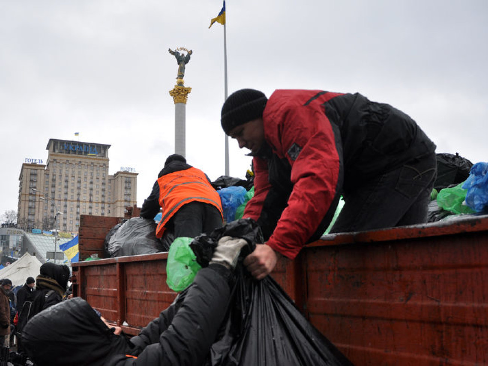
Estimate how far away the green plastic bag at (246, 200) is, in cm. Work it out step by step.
Opposite edges: (253, 186), (236, 219)
Physical size ≈ 42.1 cm
Size in pixels = √((253 - 236)² + (219 - 186)²) = 37 px
Focal length ≈ 470 px
Distance from the camera = focal length × physical size / size in pixels = 470 × 42.1 / 37 = 534.8 cm
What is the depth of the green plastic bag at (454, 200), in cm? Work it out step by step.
Opposite edges: (436, 201), (466, 192)
Physical size ≈ 25.6 cm
Size in pixels = √((466 - 436)² + (201 - 192)²) = 31 px
Distance from the camera = focal length × physical size / size in pixels = 470 × 25.6 / 31 = 388.1 cm
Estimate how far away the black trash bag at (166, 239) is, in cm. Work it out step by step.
Opposite edges: (172, 232), (162, 250)
Physical size ≈ 20.7 cm
Size in pixels = √((172 - 162)² + (250 - 232)²) = 21 px
Distance from the camera = focal length × physical size / size in pixels = 470 × 20.7 / 21 = 463.3 cm
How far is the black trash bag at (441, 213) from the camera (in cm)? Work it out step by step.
Opposite edges: (427, 214), (452, 214)
Physical size ≈ 21.2 cm
Size in pixels = 452 - 427 = 25 px
Distance from the camera = focal length × physical size / size in pixels = 470 × 21.2 / 25 = 398.6 cm
